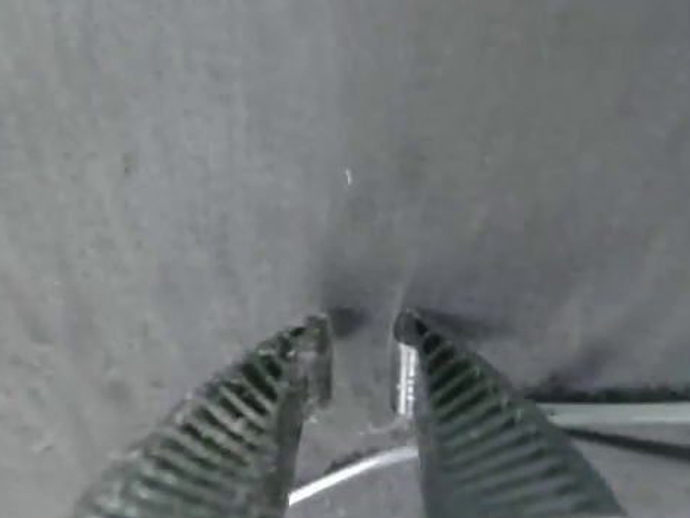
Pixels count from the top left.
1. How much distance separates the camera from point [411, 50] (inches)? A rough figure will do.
4 in.
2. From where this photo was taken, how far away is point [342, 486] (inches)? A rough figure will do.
6 in.
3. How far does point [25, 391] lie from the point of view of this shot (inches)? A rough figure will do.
6 in.
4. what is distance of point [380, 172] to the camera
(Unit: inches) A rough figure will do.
5 in.
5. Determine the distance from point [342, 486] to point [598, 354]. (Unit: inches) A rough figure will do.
3 in.
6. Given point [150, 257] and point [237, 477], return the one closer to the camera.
Point [237, 477].
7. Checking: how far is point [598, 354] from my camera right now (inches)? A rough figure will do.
5 in.
